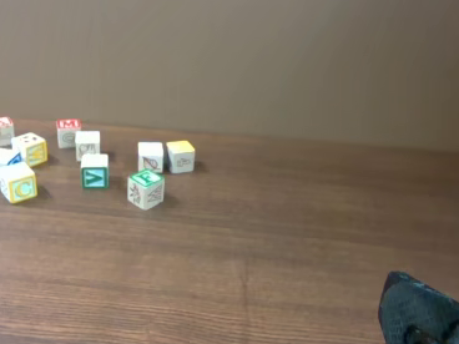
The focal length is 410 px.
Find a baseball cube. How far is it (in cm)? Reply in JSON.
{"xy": [69, 125], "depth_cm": 55.4}
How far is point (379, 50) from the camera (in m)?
0.584
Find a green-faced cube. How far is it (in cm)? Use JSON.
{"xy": [94, 161], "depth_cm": 47.0}
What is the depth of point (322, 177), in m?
0.534
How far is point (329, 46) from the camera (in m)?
0.584
